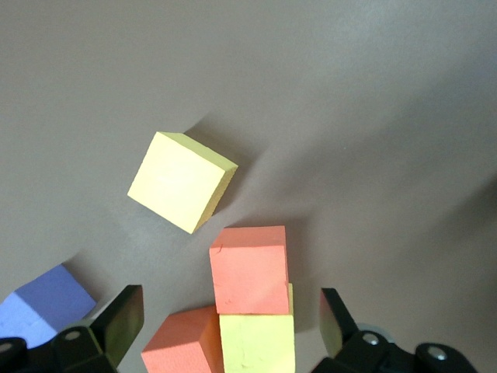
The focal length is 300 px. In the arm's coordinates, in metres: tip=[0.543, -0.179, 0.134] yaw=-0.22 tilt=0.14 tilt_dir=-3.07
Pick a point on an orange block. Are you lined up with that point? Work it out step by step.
Orange block: at (247, 256)
Spot straight below the gripper: (252, 252)
Error right in the image: about -0.005 m
Error up in the image: about -0.004 m
Image right, in the arm's axes = (cos(yaw), sin(yaw)) = (cos(-0.22), sin(-0.22)) = (0.976, -0.218)
Image up, in the arm's axes = (-sin(yaw), cos(yaw)) = (0.218, 0.976)
Move = error right * image right + error up * image up = -0.005 * (0.976, -0.218) + (-0.004) * (0.218, 0.976) = (-0.006, -0.003) m
Target = tip + move = (0.543, -0.179) + (-0.006, -0.003) = (0.537, -0.182) m
Distance to move = sqrt((-0.006)^2 + (-0.003)^2) = 0.007 m
Lined up (within 0.02 m)? 0.007 < 0.02, so yes
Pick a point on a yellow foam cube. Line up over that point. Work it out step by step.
Yellow foam cube: at (258, 342)
Spot straight below the gripper: (252, 252)
Error right in the image: about 0.002 m
Error up in the image: about -0.083 m
Image right, in the arm's axes = (cos(yaw), sin(yaw)) = (cos(-0.22), sin(-0.22)) = (0.976, -0.218)
Image up, in the arm's axes = (-sin(yaw), cos(yaw)) = (0.218, 0.976)
Move = error right * image right + error up * image up = 0.002 * (0.976, -0.218) + (-0.083) * (0.218, 0.976) = (-0.016, -0.081) m
Target = tip + move = (0.543, -0.179) + (-0.016, -0.081) = (0.527, -0.260) m
Distance to move = sqrt((-0.016)^2 + (-0.081)^2) = 0.083 m
Lined up to begin with (within 0.02 m)? 0.083 >= 0.02, so no
